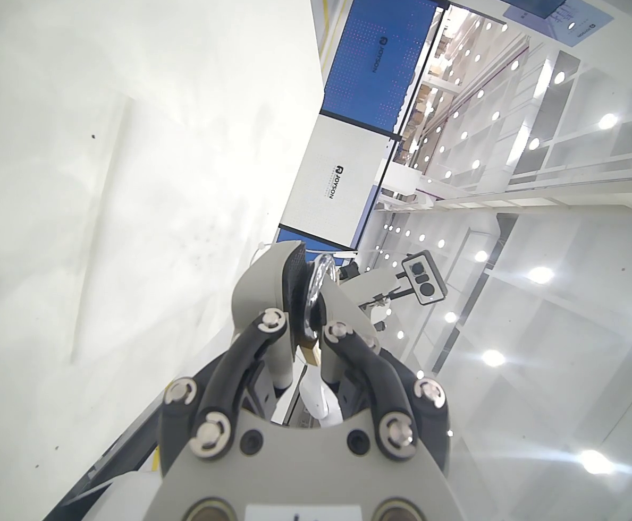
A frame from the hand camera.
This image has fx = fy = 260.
1. Figure out whether the surface at <109, 370> or the surface at <524, 130> is nearer the camera.
Looks like the surface at <109, 370>.
2. Figure out whether the surface at <544, 14> or the surface at <501, 57> is nearer the camera.
Looks like the surface at <544, 14>.
3. Figure out whether the surface at <524, 59> or the surface at <298, 77> is nearer the camera.
Looks like the surface at <298, 77>.
4. what depth is the surface at <357, 214> at
(Unit: meters)
About 3.21 m.
5. If you stretched a string from the surface at <357, 214> straight to the surface at <298, 77>, how long would it be, in meters?
Close to 2.87 m.
